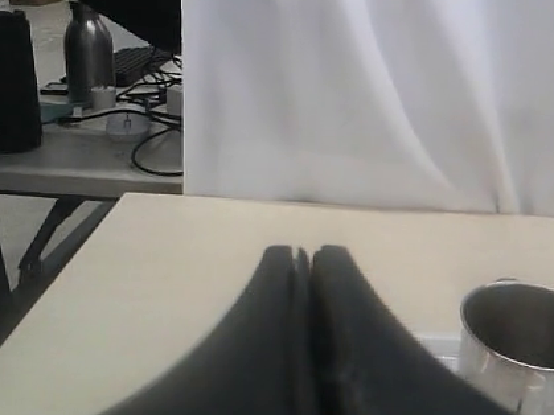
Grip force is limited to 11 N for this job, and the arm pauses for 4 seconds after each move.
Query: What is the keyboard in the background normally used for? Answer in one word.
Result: Typing
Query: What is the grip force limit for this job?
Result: 11 N
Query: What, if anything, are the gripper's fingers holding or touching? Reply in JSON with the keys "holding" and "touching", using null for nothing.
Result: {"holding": null, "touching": null}
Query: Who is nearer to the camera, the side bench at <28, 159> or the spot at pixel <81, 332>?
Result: the spot at pixel <81, 332>
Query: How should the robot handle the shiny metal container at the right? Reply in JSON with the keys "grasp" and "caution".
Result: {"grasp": "grip it firmly by the side or rim", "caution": "keep it upright in case there is something inside, and watch for slipping on the smooth metal"}
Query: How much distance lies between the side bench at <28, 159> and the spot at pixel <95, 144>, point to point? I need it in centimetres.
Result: ~8.9 cm
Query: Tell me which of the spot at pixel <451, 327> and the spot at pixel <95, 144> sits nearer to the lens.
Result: the spot at pixel <451, 327>
